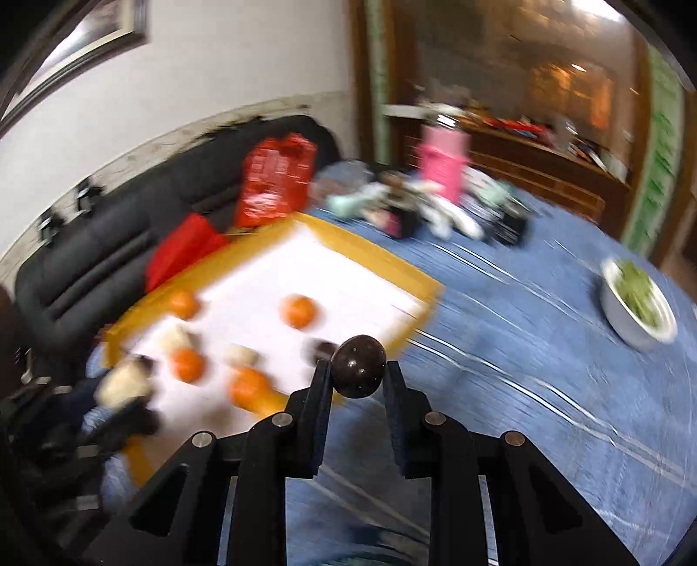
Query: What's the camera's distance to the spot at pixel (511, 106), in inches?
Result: 33.0 in
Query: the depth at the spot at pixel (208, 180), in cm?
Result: 93.4 cm
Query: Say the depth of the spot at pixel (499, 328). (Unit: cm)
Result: 24.4 cm
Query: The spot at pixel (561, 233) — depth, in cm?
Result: 36.4 cm
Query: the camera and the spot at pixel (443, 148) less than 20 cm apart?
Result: nope
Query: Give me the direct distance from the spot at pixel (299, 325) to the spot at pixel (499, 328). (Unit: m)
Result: 0.200 m
